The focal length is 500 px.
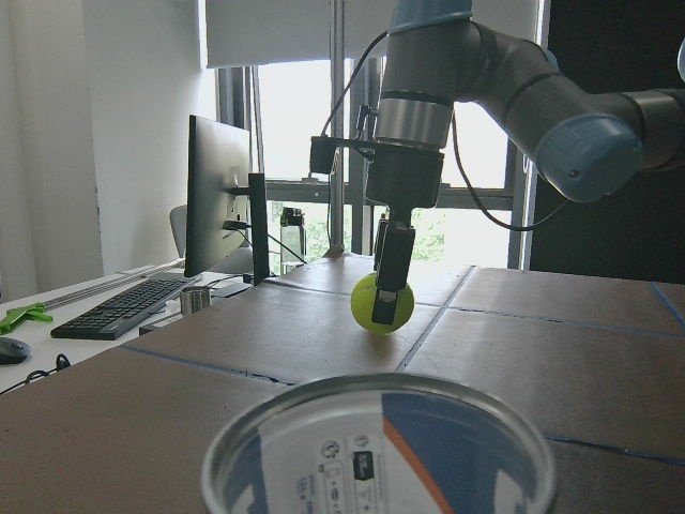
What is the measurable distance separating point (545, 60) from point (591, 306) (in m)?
0.62

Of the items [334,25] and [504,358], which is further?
[334,25]

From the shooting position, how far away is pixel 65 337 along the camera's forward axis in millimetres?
1033

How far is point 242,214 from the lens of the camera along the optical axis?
1.33m

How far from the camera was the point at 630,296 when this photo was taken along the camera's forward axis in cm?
102.9

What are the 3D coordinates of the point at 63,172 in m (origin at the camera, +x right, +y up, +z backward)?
(-1.228, 0.382, -2.185)

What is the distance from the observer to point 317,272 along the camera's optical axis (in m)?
1.20

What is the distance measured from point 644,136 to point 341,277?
757mm

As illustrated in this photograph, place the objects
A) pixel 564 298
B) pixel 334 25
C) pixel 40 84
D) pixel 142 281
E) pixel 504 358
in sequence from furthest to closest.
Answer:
pixel 40 84 > pixel 142 281 > pixel 334 25 > pixel 564 298 > pixel 504 358

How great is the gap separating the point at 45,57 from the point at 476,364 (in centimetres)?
227.9

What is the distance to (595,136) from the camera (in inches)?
16.60

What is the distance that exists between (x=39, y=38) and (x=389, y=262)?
2245mm

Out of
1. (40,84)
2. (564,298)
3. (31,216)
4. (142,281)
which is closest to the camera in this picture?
(564,298)

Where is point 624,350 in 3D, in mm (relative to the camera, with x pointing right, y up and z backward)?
(414, -134, -732)

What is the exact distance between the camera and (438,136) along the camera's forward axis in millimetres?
480

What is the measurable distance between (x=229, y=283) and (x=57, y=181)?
4.167 ft

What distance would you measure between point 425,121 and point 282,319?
485 mm

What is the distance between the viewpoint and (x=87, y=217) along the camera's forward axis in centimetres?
218.8

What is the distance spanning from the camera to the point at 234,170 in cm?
123.7

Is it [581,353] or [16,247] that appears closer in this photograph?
[581,353]

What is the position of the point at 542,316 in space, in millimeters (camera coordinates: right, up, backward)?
(354, -101, -886)

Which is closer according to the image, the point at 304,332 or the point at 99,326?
the point at 304,332

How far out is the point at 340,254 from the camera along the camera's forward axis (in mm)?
1391
